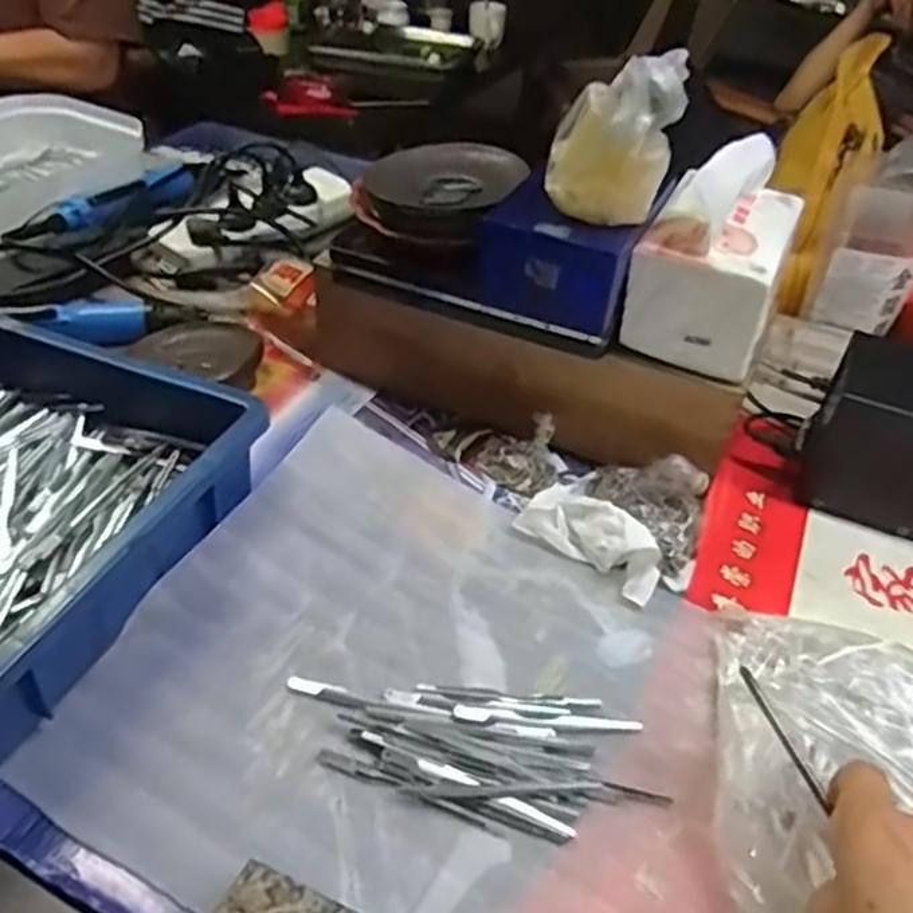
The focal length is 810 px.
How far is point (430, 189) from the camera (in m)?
0.577
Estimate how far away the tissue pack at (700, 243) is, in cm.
54.8
